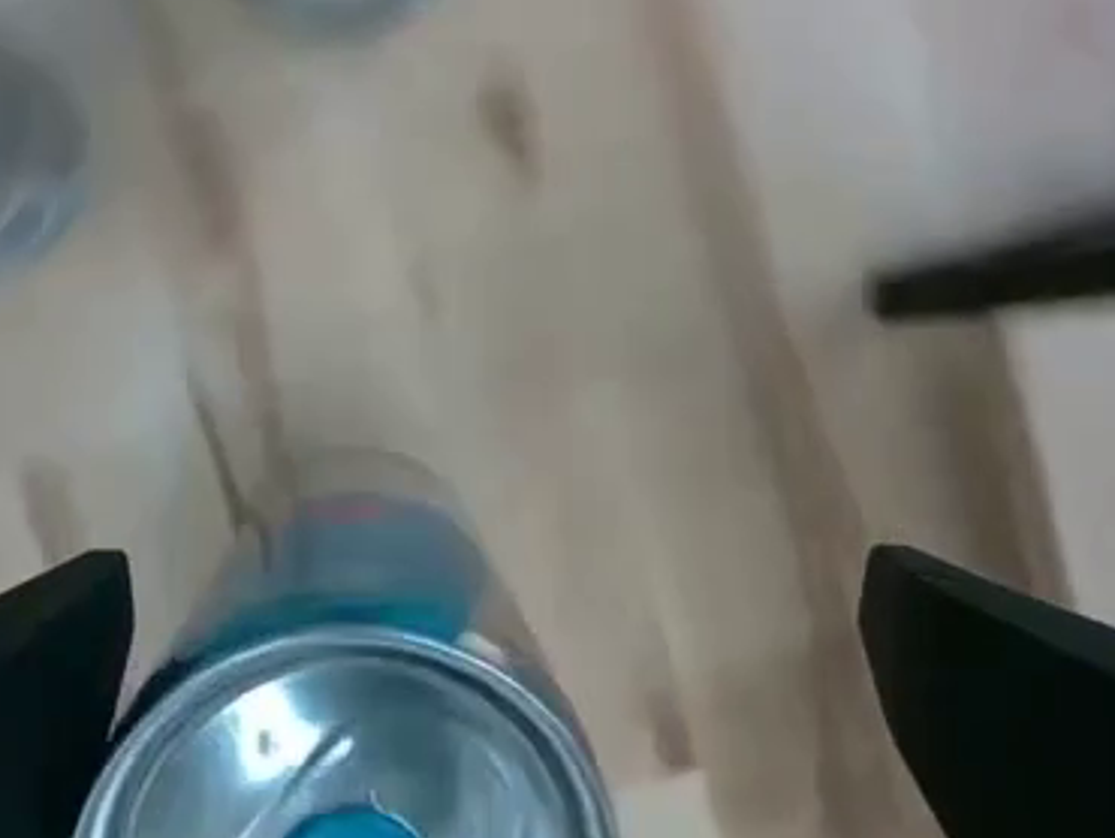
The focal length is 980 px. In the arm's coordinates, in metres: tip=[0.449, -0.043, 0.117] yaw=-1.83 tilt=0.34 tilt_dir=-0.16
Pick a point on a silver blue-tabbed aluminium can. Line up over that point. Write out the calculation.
Silver blue-tabbed aluminium can: at (351, 830)
Where the gripper would land: (519, 601)
Error right in the picture: about -0.016 m
Error up in the picture: about -0.017 m
Picture right, in the arm's axes = (cos(yaw), sin(yaw)) = (cos(-1.83), sin(-1.83)) = (-0.256, -0.967)
Picture up, in the arm's axes = (-sin(yaw), cos(yaw)) = (0.967, -0.256)
Move = error right * picture right + error up * picture up = -0.016 * (-0.256, -0.967) + (-0.017) * (0.967, -0.256) = (-0.012, 0.020) m
Target = tip + move = (0.449, -0.043) + (-0.012, 0.020) = (0.437, -0.023) m
Distance to move = sqrt((-0.012)^2 + 0.020^2) = 0.023 m
Lined up to begin with (within 0.02 m)? 0.023 >= 0.02, so no
